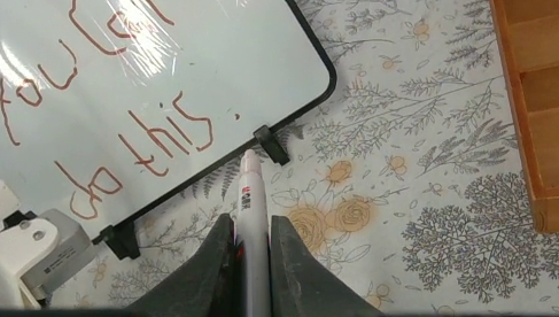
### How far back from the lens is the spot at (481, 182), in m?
Its depth is about 0.342 m.

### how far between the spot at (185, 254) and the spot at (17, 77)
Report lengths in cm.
Close to 19.6 cm.

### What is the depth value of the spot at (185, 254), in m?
Its depth is about 0.416 m.

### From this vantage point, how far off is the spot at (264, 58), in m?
Roughly 0.387 m.

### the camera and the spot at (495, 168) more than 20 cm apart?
Yes.

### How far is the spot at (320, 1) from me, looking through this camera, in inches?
The depth is 19.9 in.

